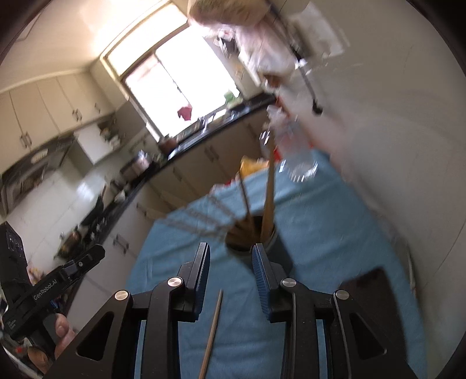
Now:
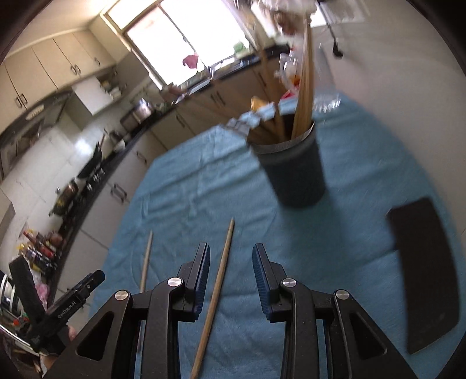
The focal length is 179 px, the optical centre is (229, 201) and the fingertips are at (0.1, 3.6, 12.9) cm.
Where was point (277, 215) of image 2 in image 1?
[253, 288]
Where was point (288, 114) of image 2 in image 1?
[258, 216]
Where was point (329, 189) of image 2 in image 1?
[295, 266]
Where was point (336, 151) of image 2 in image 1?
[306, 229]
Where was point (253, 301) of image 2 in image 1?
[236, 349]
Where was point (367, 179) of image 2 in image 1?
[327, 255]
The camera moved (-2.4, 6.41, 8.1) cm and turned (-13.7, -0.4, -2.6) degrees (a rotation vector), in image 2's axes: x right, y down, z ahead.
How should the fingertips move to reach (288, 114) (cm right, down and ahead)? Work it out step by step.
Same point in image 1: (258, 216)
Lens distortion: too large to triangulate
Depth ≈ 19.2 cm
Right of the camera ≈ 7.2 cm
Down from the camera ≈ -10.7 cm
From the fingertips = (right, down, depth) - fingertips = (7.2, -10.7, 19.2) - (0.1, 3.6, 12.9) = (7.1, -14.3, 6.3) cm
Between the fingers? no
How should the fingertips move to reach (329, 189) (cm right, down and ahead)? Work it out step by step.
Same point in image 1: (295, 266)
Lens distortion: too large to triangulate
Depth ≈ 21.5 cm
Right of the camera ≈ 13.5 cm
Down from the camera ≈ -1.6 cm
From the fingertips = (right, down, depth) - fingertips = (13.5, -1.6, 21.5) - (0.1, 3.6, 12.9) = (13.4, -5.2, 8.6) cm
Between the fingers? no
